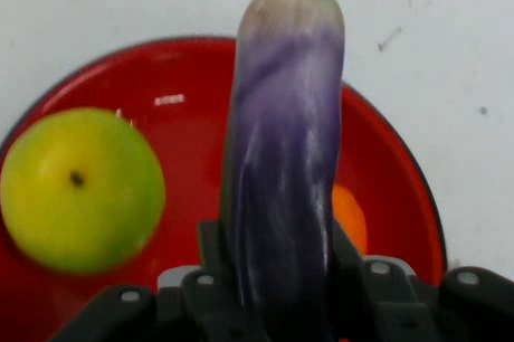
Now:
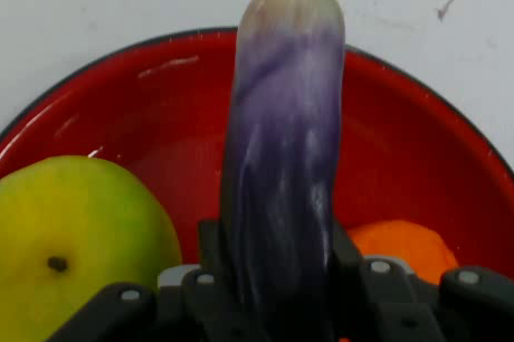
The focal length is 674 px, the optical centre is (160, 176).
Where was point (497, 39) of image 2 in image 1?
[422, 70]
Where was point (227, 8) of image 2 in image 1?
[221, 25]
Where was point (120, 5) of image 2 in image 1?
[141, 13]
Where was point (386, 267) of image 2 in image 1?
on the gripper
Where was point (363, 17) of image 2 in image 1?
hidden
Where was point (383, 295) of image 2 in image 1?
on the gripper
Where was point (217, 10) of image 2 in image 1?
[213, 26]
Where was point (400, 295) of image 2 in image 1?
on the gripper
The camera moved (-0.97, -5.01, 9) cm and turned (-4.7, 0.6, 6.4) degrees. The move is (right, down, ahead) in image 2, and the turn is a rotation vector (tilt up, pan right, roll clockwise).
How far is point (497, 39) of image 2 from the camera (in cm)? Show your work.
Match in image 1: (422, 70)
Lens distortion: small
With the camera's turn undone = (422, 70) rotated by (4.7, -0.6, -6.4) degrees = (402, -16)
Disparity in x = 402 - 497 = -95 px
Pixels from centre = 402 - 160 = 242 px
Depth = (focal length * move right - pixels from centre * move ahead) / disparity = (674 * (-0.97) - 242 * 9) / (-95) = (-653.78 - 2178) / (-95) = -2831.78 / (-95) = 29.8 cm
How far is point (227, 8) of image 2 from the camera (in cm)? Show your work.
Match in image 1: (221, 25)
Lens distortion: small
With the camera's turn undone = (221, 25) rotated by (4.7, -0.6, -6.4) degrees = (194, -40)
Disparity in y = -40 - 8 = -48 px
Pixels from centre = -40 - 176 = -216 px
Depth = (focal length * move down - pixels from centre * move ahead) / disparity = (674 * (-5.01) - (-216) * 9) / (-48) = (-3376.74 - (-1944)) / (-48) = -1432.74 / (-48) = 29.8 cm
